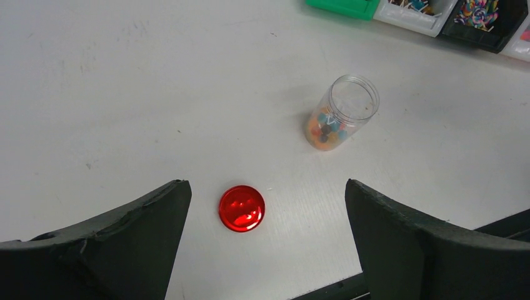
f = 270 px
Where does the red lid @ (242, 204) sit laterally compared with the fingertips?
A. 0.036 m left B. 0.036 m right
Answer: A
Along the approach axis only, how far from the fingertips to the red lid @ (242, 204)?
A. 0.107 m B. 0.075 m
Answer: A
